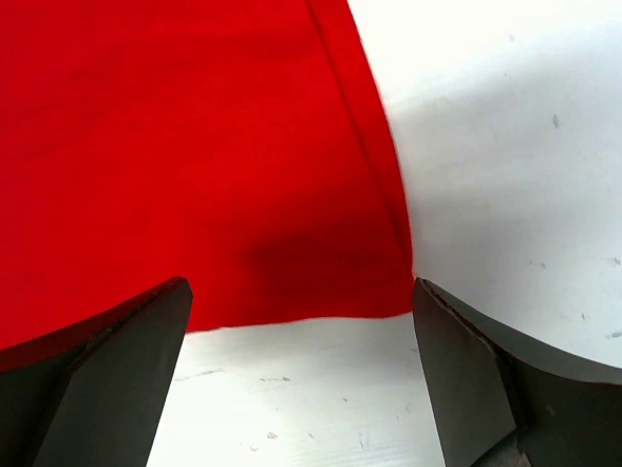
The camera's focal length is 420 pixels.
(1) How far back from the lens is the spot at pixel (195, 210)? Answer in a sentence.
Solution: By my estimate, the spot at pixel (195, 210) is 18.7cm from the camera.
(2) Give me the depth of the spot at pixel (167, 293). Answer in a sentence.
Solution: Looking through the camera, the spot at pixel (167, 293) is about 12.8cm away.
(3) camera to the spot at pixel (234, 434) distance pls
Answer in a sentence.
Solution: Along the camera's viewing axis, the spot at pixel (234, 434) is 23.4cm out.
